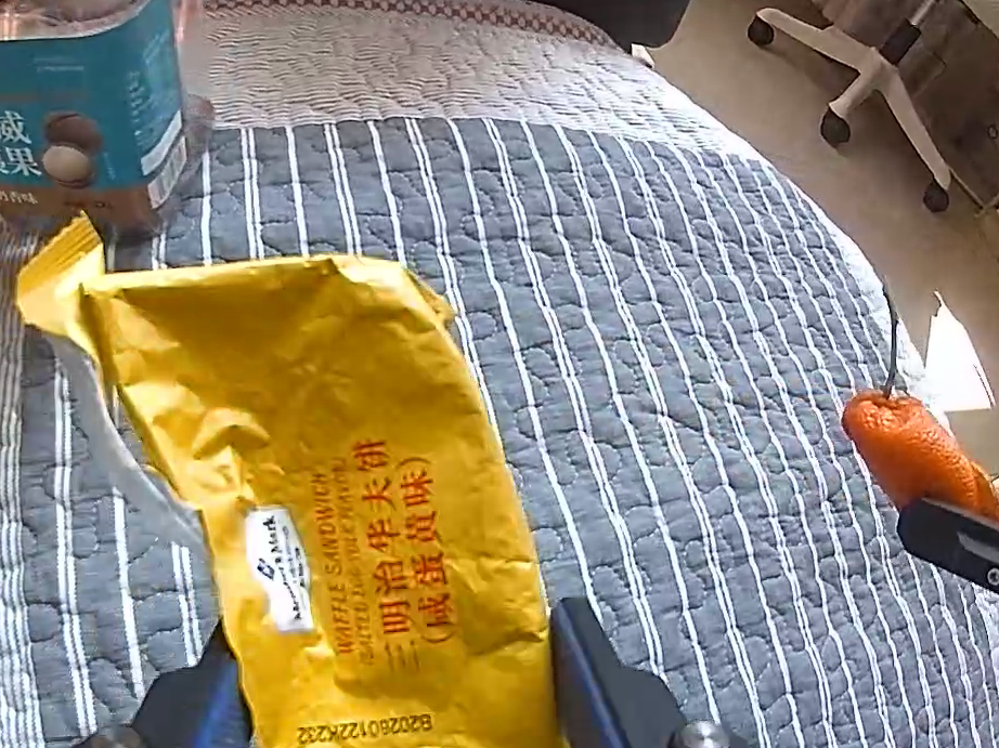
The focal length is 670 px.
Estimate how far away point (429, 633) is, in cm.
11.4
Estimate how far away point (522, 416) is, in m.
0.28
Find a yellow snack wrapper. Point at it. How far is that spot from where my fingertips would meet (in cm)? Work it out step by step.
Where the fingertips would meet: at (403, 621), depth ~ 13.1 cm
Yellow snack wrapper: at (306, 404), depth ~ 11.7 cm
Forward = object depth - fingertip depth = 11.7 - 13.1 = -1.4 cm
Right of the fingertips ~ -1.7 cm
Down from the fingertips ~ -4.2 cm
Straight-line distance = sqrt(forward**2 + right**2 + down**2) = sqrt((-1.4)**2 + (-1.7)**2 + (-4.2)**2) = 4.7 cm
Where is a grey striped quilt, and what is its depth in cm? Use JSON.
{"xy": [666, 330], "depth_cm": 31.0}
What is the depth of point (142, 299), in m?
0.11
